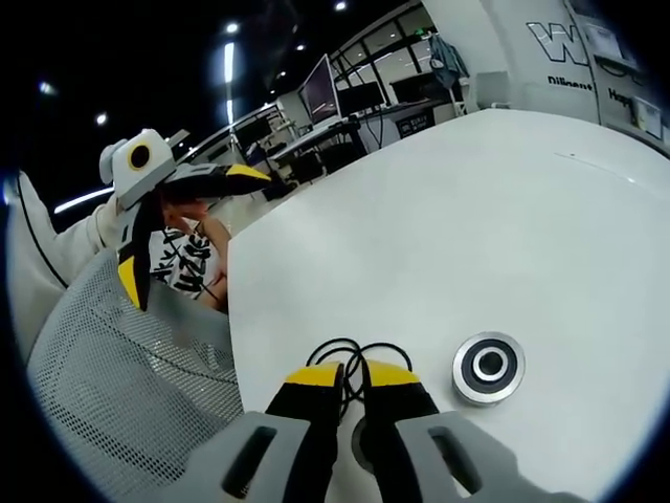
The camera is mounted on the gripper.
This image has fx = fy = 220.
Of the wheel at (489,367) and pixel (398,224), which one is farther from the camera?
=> Probably pixel (398,224).
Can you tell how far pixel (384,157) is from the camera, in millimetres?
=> The camera is 491 mm from pixel (384,157).
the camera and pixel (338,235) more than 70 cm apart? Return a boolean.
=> false
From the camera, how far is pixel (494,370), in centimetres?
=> Maybe 8.0 cm.
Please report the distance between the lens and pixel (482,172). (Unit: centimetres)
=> Approximately 26.6 cm.
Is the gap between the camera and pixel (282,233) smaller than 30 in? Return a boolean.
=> true
